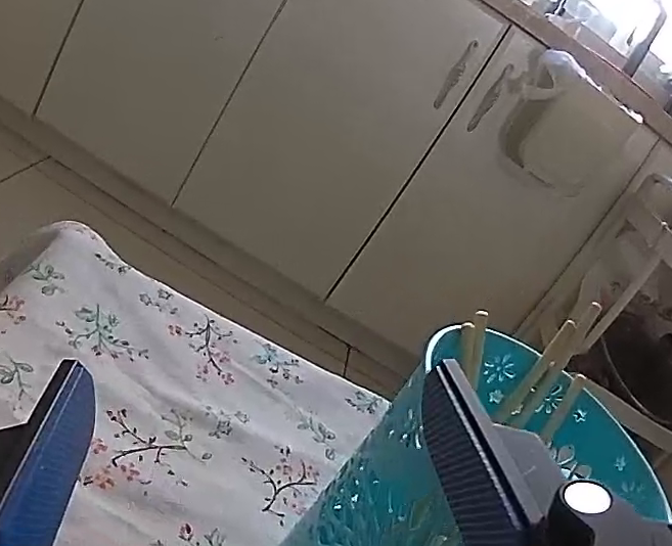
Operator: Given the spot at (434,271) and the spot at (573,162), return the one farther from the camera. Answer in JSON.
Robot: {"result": "spot at (434,271)"}
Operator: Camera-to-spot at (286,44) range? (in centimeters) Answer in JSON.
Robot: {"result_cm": 111.4}
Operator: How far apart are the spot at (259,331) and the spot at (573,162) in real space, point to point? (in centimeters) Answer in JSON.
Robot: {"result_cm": 67.7}
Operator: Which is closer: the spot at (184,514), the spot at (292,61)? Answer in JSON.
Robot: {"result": "spot at (184,514)"}
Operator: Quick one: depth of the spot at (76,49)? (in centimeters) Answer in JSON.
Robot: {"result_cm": 115.8}
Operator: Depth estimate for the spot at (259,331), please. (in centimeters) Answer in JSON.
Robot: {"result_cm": 124.4}
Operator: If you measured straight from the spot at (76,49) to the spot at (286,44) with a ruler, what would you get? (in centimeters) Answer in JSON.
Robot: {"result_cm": 44.7}
